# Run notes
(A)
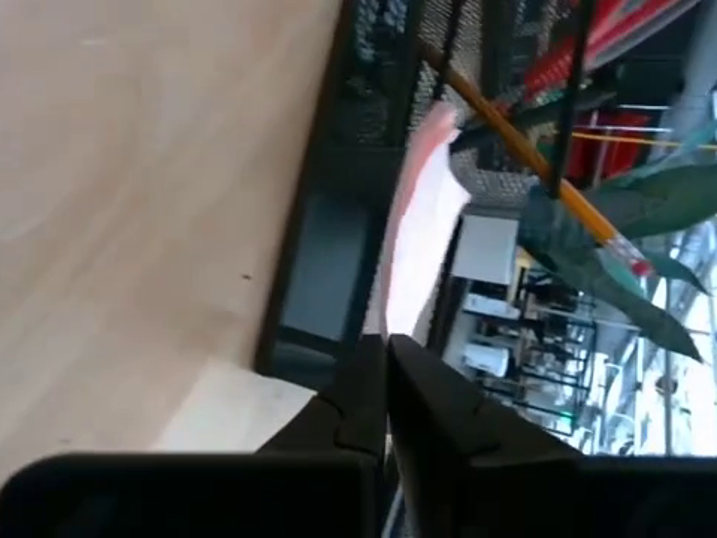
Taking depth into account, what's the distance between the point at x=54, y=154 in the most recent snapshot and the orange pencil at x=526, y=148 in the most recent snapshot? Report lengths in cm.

Measured point to point, the point at x=54, y=154 in the most recent snapshot and the orange pencil at x=526, y=148 in the most recent snapshot are 20.0 centimetres apart.

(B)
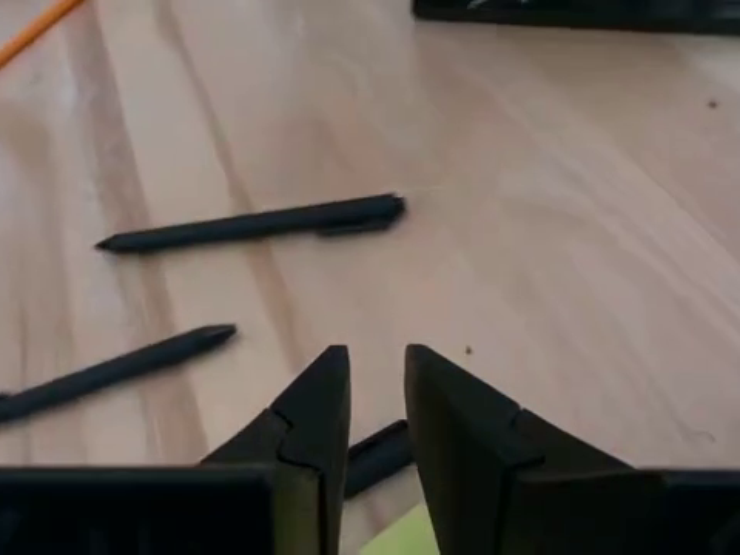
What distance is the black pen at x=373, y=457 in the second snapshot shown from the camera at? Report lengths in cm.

The depth of the black pen at x=373, y=457 in the second snapshot shown is 16.0 centimetres.

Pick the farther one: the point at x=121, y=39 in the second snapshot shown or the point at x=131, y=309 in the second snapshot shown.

Between the point at x=121, y=39 in the second snapshot shown and the point at x=131, y=309 in the second snapshot shown, the object deeper in the scene is the point at x=121, y=39 in the second snapshot shown.

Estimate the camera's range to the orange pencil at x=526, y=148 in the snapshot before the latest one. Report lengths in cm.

Along the camera's viewing axis, the orange pencil at x=526, y=148 in the snapshot before the latest one is 23.5 centimetres out.

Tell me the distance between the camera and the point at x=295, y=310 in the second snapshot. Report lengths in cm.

Seen from the camera, the point at x=295, y=310 in the second snapshot lies at a depth of 19.2 centimetres.

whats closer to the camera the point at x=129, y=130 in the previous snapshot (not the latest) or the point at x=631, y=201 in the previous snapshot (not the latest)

Between the point at x=129, y=130 in the previous snapshot (not the latest) and the point at x=631, y=201 in the previous snapshot (not the latest), the one that comes first in depth is the point at x=129, y=130 in the previous snapshot (not the latest).

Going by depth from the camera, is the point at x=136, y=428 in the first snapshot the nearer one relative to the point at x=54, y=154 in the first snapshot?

no

